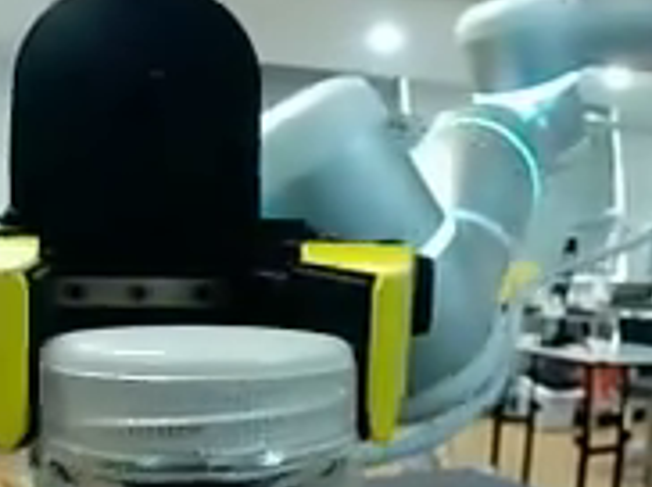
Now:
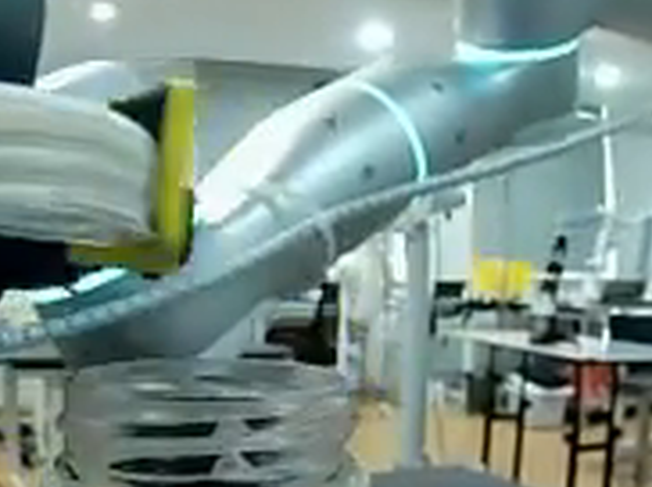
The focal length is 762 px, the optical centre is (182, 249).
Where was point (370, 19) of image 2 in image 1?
[379, 22]
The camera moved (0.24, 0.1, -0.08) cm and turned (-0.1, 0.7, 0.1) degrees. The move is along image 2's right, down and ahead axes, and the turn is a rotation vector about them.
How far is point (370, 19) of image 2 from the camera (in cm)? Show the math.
Match in image 1: (379, 22)
Lens distortion: too large to triangulate
Depth ≈ 397.0 cm
